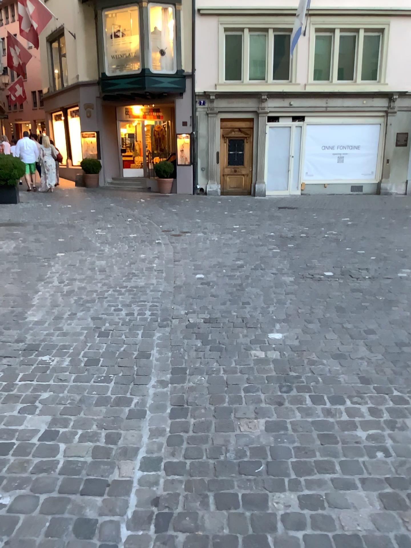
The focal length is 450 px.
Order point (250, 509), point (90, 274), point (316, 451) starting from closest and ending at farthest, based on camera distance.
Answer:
point (250, 509)
point (316, 451)
point (90, 274)

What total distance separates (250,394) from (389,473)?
0.82m

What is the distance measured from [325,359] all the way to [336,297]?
4.34 feet

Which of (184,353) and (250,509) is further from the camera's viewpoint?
(184,353)

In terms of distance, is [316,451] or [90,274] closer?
[316,451]

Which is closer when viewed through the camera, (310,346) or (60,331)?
(310,346)

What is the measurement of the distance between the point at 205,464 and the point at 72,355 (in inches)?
53.2

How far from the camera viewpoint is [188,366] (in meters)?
2.82

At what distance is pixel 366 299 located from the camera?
3.99m

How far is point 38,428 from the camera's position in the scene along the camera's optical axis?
85.0 inches

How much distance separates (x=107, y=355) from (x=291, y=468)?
1.49 m

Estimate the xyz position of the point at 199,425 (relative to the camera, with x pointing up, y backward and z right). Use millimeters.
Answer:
(-762, -2191, -27)

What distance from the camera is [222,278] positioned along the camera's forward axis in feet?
15.4

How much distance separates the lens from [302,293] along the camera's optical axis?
165 inches

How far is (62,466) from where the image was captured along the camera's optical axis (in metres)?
1.90

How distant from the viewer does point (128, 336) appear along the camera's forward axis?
3.26m

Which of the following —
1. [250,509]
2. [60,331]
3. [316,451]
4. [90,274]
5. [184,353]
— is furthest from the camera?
[90,274]

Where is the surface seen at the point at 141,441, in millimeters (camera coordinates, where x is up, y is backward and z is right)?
(-792, -2080, -290)

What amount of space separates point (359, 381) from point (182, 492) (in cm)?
127

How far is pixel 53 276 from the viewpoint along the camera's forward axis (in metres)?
4.66

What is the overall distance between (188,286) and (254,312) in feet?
3.01

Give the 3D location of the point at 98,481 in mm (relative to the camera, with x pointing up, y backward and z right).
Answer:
(-855, -1818, -425)

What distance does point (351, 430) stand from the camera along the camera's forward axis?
83.0 inches
